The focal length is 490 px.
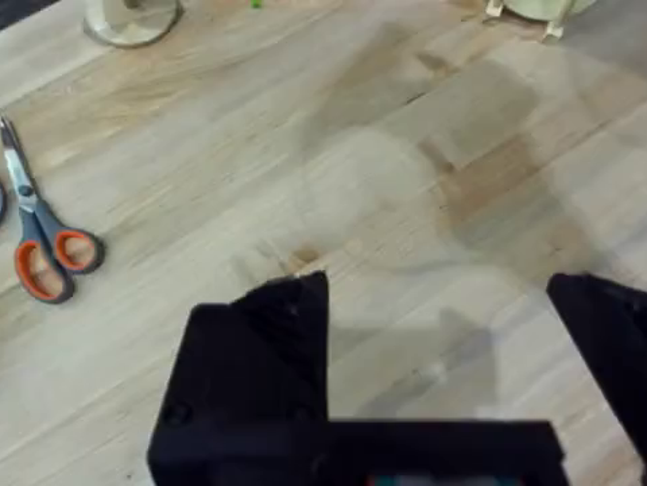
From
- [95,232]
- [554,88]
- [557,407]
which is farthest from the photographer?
[554,88]

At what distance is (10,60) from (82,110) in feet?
0.35

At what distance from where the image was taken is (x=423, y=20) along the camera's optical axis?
544mm

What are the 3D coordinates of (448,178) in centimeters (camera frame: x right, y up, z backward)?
(12.7, 6.5, -49.9)

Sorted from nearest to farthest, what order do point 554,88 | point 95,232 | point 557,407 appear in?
1. point 557,407
2. point 95,232
3. point 554,88

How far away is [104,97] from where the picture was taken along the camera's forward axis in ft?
1.73

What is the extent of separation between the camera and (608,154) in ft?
1.65

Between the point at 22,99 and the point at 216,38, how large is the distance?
0.709ft

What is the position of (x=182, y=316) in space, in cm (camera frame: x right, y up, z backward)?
(-13.4, -7.0, -46.8)

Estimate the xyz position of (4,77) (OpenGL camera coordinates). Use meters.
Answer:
(-0.344, 0.178, -0.534)

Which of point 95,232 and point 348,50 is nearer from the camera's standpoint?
point 95,232

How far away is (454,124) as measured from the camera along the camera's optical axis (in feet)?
1.69

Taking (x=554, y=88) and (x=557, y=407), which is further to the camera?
(x=554, y=88)

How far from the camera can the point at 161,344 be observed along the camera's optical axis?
463 millimetres

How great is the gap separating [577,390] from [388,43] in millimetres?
399

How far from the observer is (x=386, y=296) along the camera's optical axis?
1.544 feet

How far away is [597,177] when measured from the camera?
0.50 meters

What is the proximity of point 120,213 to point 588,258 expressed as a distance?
1.525 feet

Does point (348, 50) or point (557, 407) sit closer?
point (557, 407)

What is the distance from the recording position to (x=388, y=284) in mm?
474

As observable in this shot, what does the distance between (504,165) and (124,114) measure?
40.0cm

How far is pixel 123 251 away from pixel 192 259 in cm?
6.9

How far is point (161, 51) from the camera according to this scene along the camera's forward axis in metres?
0.54
